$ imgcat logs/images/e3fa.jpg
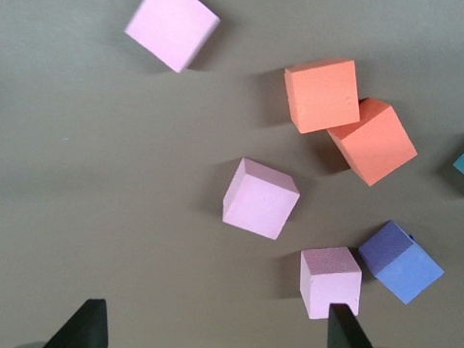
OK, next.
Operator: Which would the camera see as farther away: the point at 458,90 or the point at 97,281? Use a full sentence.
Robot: From the camera's viewpoint, the farther of the point at 458,90 and the point at 97,281 is the point at 97,281.
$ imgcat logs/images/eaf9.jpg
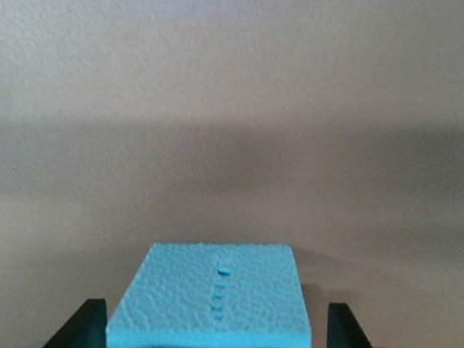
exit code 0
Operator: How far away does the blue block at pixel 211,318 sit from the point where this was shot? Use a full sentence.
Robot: The distance from the camera to the blue block at pixel 211,318 is 108 mm.
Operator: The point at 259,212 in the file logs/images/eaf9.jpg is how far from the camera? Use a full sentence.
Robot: The point at 259,212 in the file logs/images/eaf9.jpg lies at roughly 154 mm from the camera.
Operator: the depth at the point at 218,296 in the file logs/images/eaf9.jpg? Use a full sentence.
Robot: The depth of the point at 218,296 in the file logs/images/eaf9.jpg is 119 mm.
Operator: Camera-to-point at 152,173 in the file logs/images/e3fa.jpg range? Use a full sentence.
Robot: The distance from the camera to the point at 152,173 in the file logs/images/e3fa.jpg is 448 mm.
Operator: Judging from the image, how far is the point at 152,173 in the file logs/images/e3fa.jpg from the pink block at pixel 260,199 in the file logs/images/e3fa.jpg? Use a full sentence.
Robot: The segment joining the point at 152,173 in the file logs/images/e3fa.jpg and the pink block at pixel 260,199 in the file logs/images/e3fa.jpg has a length of 136 mm.
